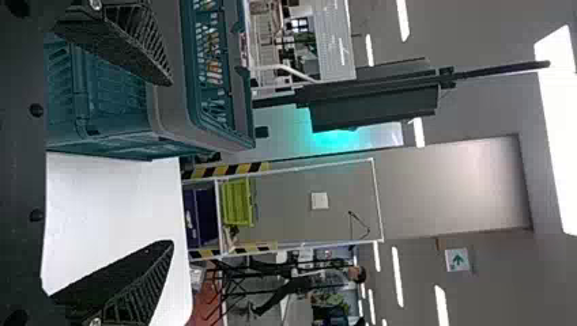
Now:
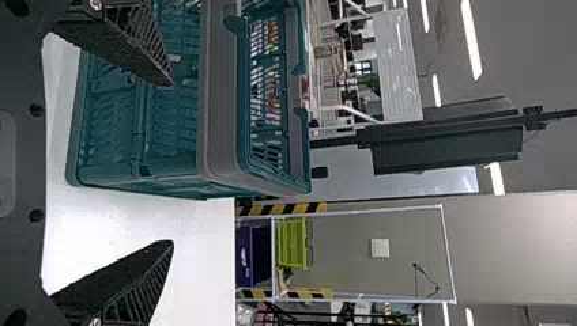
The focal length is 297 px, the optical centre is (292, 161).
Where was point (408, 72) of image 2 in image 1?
[343, 31]
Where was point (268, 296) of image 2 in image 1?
[216, 254]
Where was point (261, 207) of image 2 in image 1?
[203, 170]
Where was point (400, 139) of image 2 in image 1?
[336, 97]
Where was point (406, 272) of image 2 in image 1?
[342, 220]
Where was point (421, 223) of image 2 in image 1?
[355, 175]
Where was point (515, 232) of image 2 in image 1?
[430, 178]
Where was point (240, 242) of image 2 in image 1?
[186, 204]
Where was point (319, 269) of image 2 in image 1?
[264, 225]
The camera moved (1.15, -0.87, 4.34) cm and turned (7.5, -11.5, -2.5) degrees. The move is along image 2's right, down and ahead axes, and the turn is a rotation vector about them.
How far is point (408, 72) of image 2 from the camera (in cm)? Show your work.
In image 1: (343, 31)
Lens distortion: small
With the camera's turn undone = (343, 31) rotated by (-7.5, 11.5, 2.5) degrees = (408, 73)
Shift in y = 73 − 72 = 1 px, too small to triangulate
Depth ≈ 159.9 cm
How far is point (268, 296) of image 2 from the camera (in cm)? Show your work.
In image 1: (216, 254)
Lens distortion: small
With the camera's turn undone = (216, 254) rotated by (-7.5, 11.5, 2.5) degrees = (270, 293)
Shift in y = 293 − 296 = -3 px, too small to triangulate
Depth ≈ 205.8 cm
